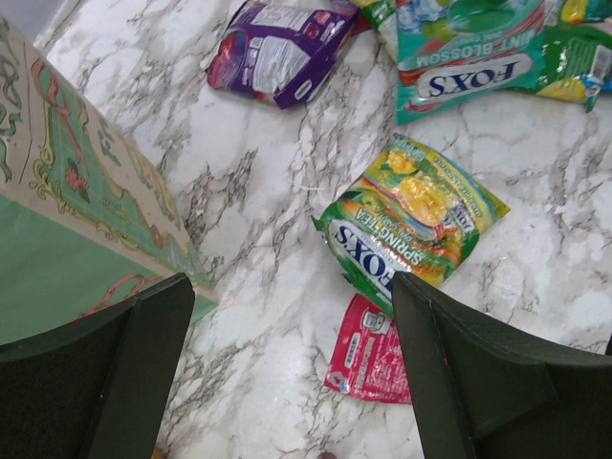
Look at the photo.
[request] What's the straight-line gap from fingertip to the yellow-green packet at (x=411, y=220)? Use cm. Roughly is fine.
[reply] 22 cm
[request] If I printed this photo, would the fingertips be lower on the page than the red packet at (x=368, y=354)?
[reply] no
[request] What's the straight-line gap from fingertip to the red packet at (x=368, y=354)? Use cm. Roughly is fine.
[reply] 21 cm
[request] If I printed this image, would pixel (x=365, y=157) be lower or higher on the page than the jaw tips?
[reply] higher
